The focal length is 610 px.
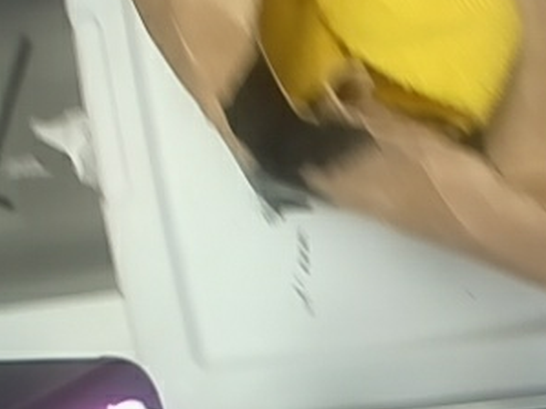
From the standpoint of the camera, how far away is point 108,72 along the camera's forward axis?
10.69 inches

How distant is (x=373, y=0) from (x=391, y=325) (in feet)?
0.436

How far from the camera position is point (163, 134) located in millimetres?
271

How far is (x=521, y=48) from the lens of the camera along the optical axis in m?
0.243

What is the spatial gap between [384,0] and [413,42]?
0.019m

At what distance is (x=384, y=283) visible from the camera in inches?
9.97

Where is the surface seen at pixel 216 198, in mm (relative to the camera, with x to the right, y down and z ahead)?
(-25, -3, 269)

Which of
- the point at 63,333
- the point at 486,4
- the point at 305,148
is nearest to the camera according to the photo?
the point at 305,148

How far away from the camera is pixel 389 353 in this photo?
0.256m

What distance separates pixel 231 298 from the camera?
0.273m

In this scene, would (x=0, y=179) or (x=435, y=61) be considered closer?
(x=435, y=61)

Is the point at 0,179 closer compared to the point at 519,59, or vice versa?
the point at 519,59

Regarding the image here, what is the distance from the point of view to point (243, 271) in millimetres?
270

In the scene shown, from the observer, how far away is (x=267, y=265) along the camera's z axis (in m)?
0.267

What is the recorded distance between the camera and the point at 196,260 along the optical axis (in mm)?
275

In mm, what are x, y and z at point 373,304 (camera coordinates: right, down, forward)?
(42, 43, 256)

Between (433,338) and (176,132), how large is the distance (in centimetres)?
14.2

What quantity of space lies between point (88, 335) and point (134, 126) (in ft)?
0.379

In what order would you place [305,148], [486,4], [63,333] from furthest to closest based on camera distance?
[63,333], [486,4], [305,148]

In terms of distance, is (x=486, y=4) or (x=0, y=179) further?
(x=0, y=179)

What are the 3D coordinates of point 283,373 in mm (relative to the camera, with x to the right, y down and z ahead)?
(4, 75, 270)

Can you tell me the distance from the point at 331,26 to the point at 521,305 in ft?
0.445

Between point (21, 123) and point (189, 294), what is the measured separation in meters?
0.177
